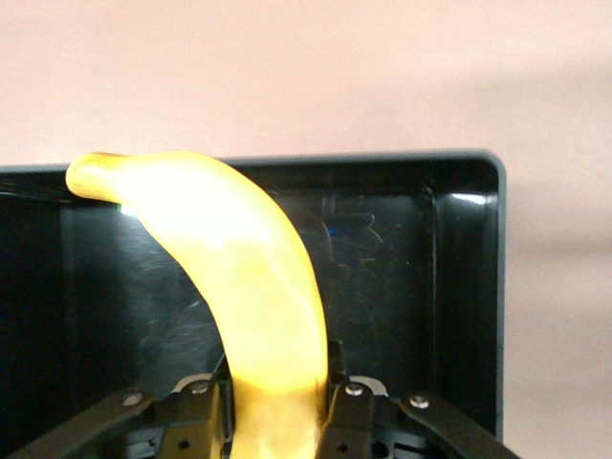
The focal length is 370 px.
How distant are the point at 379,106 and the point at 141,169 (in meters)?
0.205

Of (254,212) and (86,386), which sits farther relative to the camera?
(86,386)

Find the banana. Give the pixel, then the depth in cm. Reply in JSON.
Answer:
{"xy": [253, 288], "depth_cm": 11.9}

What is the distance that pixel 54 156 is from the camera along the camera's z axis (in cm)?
30.6

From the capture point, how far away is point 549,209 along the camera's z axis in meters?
0.274

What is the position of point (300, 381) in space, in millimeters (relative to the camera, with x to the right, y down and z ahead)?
(-3, 49, 123)

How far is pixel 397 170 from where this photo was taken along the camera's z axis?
21.9cm

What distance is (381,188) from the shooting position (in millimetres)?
281

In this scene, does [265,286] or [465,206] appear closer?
[265,286]

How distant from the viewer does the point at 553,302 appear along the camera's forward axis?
0.276 meters

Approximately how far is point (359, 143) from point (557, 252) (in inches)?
6.66

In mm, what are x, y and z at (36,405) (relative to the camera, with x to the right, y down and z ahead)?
(-207, 131, 280)

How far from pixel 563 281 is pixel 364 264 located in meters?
0.149

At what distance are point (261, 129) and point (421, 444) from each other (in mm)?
243

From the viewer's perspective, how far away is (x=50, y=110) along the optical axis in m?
0.305

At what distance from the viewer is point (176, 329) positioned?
0.303 m

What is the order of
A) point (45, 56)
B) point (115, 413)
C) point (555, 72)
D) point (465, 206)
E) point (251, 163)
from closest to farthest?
point (115, 413) < point (251, 163) < point (465, 206) < point (555, 72) < point (45, 56)

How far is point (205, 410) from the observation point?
104 millimetres
